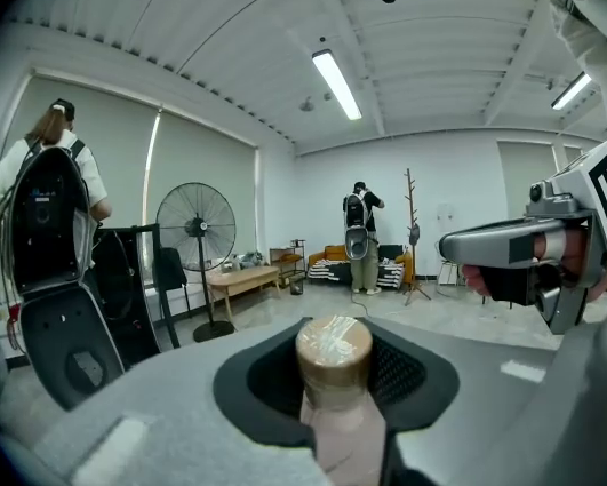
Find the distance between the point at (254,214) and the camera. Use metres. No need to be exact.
3.0 meters
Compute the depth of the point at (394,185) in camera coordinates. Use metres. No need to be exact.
2.7 meters
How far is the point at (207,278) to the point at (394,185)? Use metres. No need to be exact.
3.2 meters
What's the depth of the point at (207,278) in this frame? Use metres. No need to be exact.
2.0 meters
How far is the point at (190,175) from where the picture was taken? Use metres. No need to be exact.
2.0 meters
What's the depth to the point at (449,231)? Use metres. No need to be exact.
2.2 meters
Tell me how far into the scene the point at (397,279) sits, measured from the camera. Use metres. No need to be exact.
2.2 meters
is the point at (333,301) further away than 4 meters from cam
No
